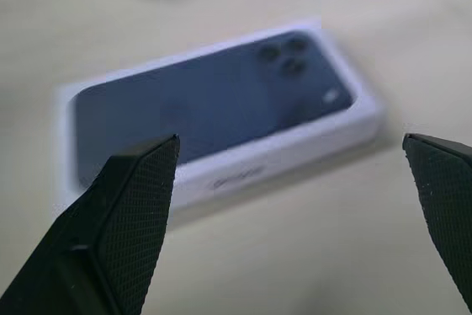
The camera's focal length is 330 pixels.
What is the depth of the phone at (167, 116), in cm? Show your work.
True size ≈ 14.7 cm
Opposite edges: (74, 143), (333, 70)
Apparent size = √((333 - 74)² + (143 - 70)²) = 269 px
Distance = focal length × true size / apparent size = 330 × 14.7 / 269 = 18.0 cm
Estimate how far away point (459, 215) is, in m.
0.074
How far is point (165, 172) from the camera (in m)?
0.090
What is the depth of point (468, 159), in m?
0.074
